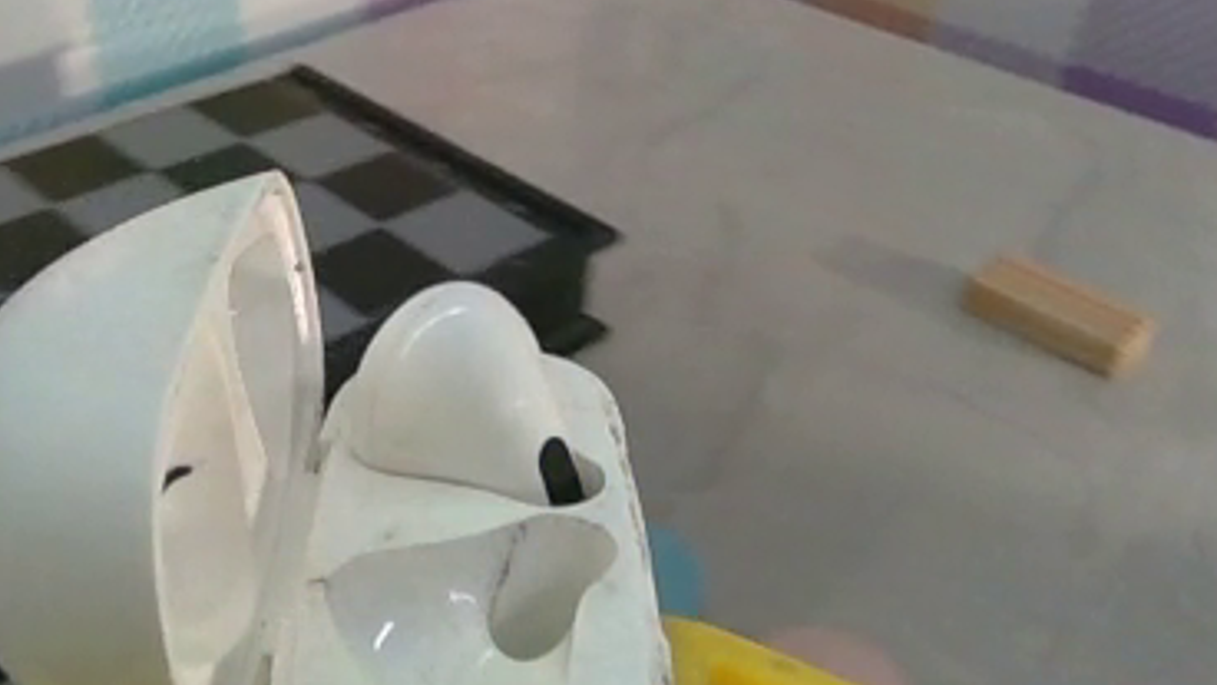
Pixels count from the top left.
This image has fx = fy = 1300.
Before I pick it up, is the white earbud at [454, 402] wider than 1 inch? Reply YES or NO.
NO
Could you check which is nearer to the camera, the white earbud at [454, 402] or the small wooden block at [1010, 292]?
The white earbud
